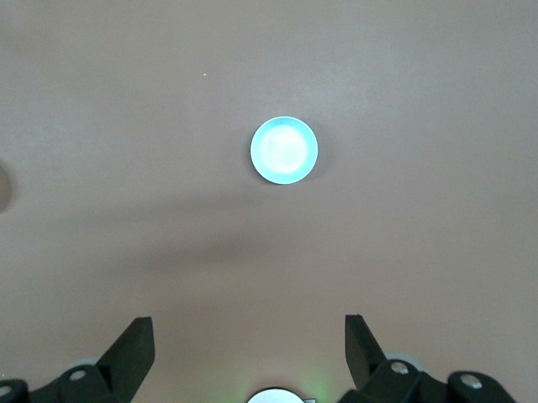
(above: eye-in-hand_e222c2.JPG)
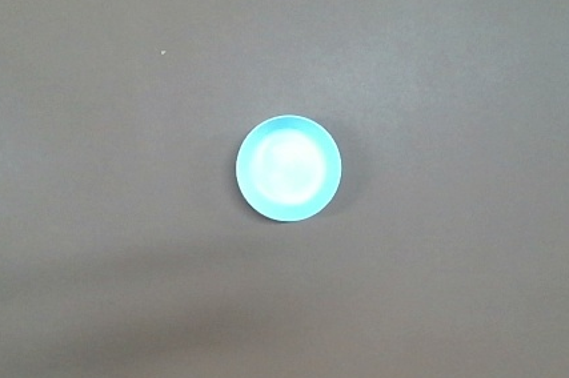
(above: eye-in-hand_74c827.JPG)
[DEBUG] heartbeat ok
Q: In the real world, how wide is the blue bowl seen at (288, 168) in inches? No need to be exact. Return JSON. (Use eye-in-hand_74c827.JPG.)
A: {"estimate_in": 5}
